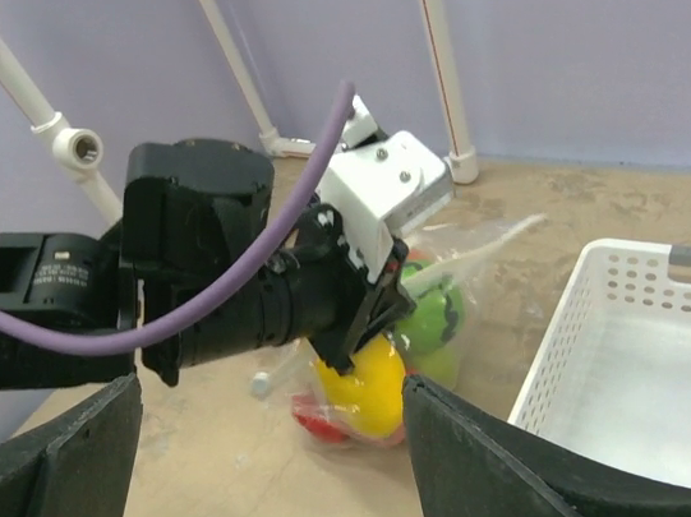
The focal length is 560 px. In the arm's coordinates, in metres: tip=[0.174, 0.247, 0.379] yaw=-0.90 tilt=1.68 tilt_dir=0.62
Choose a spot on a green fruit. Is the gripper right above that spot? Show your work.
Green fruit: pixel (428, 328)
Going straight down, the gripper lands: below the image
Offset right in the image ~ 0.041 m
Offset up in the image ~ 0.225 m
Image right, in the arm's axes = (cos(yaw), sin(yaw)) = (cos(-0.90), sin(-0.90)) = (0.622, -0.783)
Image up, in the arm's axes = (-sin(yaw), cos(yaw)) = (0.783, 0.622)
Move = offset right * image right + offset up * image up = 0.041 * (0.622, -0.783) + 0.225 * (0.783, 0.622) = (0.202, 0.108) m
Target = tip + move = (0.174, 0.247) + (0.202, 0.108) = (0.376, 0.355) m
Distance to move = sqrt(0.202**2 + 0.108**2) = 0.229 m
Lined up (within 0.02 m)? 0.229 >= 0.02, so no
